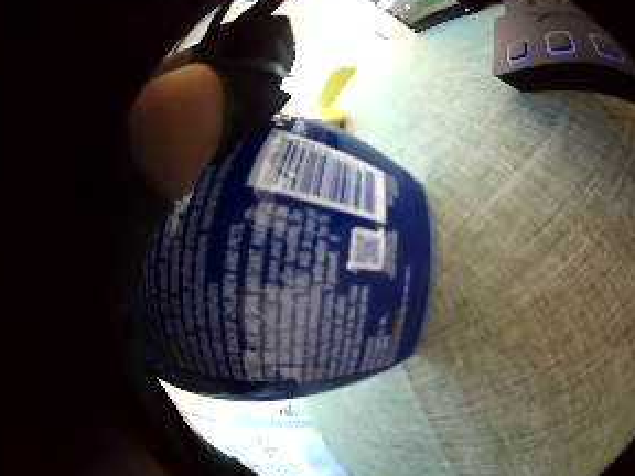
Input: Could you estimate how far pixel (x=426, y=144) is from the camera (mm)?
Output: Around 71 mm
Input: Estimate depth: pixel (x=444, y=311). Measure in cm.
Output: Around 5 cm
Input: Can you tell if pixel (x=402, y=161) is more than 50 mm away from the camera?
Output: Yes
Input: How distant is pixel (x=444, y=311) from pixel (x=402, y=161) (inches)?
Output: Around 3 in
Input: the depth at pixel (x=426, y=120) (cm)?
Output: Around 7 cm
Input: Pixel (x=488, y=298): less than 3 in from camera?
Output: Yes
